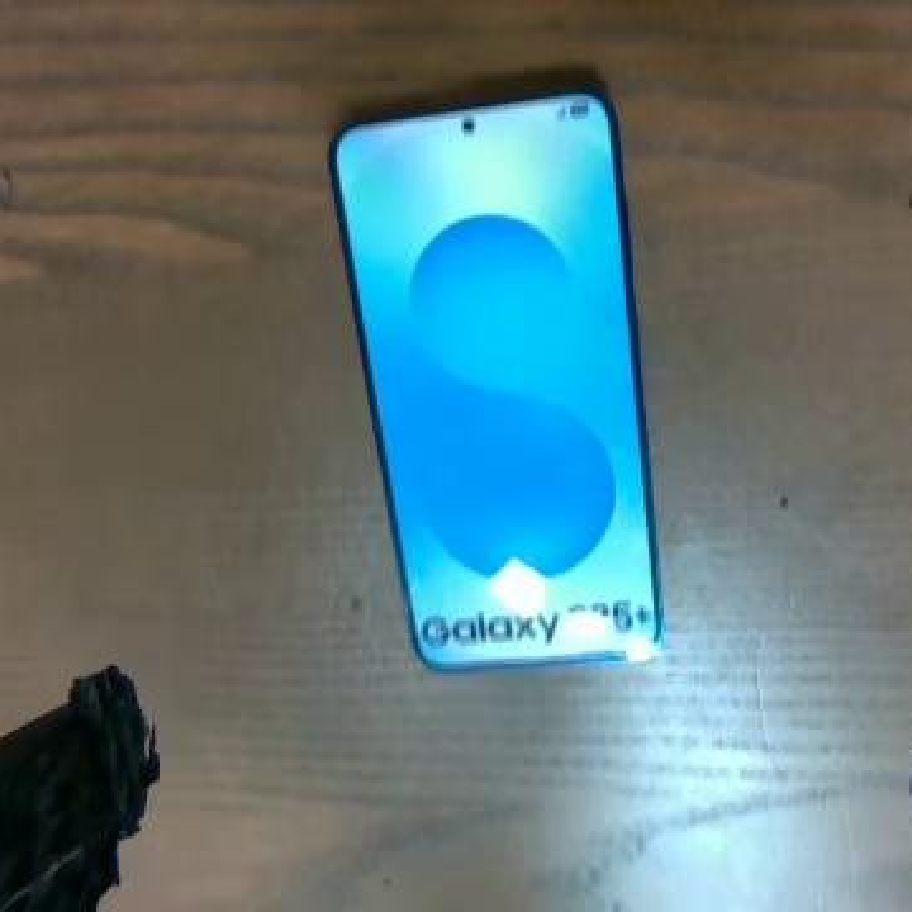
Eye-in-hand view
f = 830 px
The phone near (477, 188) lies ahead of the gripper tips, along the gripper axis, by 148 mm.
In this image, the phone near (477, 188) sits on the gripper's left.
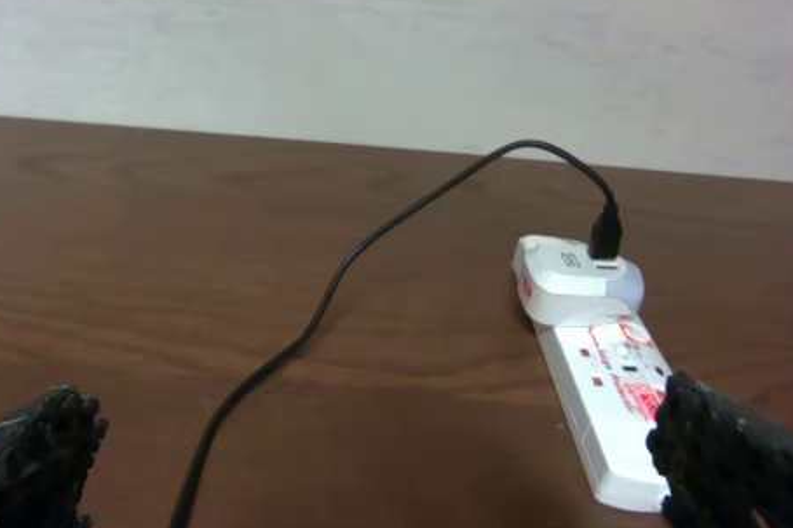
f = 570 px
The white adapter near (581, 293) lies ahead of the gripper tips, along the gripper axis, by 212 mm.
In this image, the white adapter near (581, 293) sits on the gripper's right.
